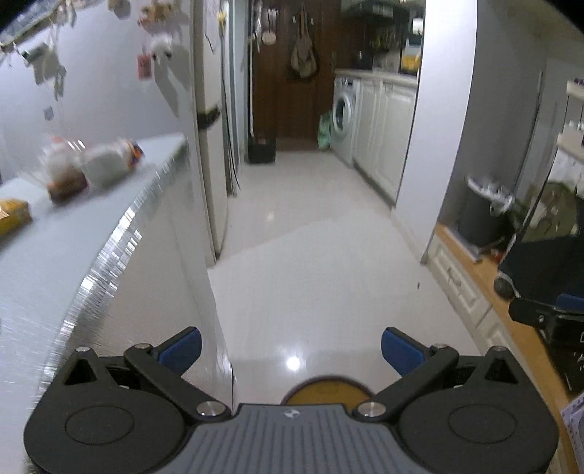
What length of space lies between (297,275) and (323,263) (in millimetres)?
155

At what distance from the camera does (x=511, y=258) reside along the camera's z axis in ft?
2.62

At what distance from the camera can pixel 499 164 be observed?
3.111ft

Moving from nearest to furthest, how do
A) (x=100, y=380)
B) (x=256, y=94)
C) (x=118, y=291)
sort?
(x=100, y=380)
(x=118, y=291)
(x=256, y=94)

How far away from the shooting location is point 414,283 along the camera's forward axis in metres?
1.24

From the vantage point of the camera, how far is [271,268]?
4.217 ft

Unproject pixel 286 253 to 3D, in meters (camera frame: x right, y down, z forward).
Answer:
(-0.027, -0.062, 1.375)

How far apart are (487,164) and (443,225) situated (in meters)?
0.39

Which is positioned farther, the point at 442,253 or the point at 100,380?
the point at 442,253

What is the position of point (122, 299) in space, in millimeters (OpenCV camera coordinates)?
(-131, 25, 181)

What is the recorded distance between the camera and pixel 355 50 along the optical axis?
225.6 centimetres

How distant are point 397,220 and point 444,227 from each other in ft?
1.50

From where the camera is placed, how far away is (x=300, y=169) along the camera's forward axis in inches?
89.81

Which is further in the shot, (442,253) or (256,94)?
(256,94)

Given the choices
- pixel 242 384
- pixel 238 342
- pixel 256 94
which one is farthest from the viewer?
pixel 256 94

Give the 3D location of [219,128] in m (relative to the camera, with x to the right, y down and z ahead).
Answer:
(-0.375, -0.720, 1.262)

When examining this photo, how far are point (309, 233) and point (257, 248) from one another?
0.32 m

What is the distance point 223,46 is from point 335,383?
5.058 ft

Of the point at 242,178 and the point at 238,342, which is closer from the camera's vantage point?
the point at 238,342

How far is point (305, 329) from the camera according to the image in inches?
40.56

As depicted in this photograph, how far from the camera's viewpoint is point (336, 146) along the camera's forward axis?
2.58 metres

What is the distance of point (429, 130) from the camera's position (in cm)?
112.1

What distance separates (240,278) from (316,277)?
348 mm
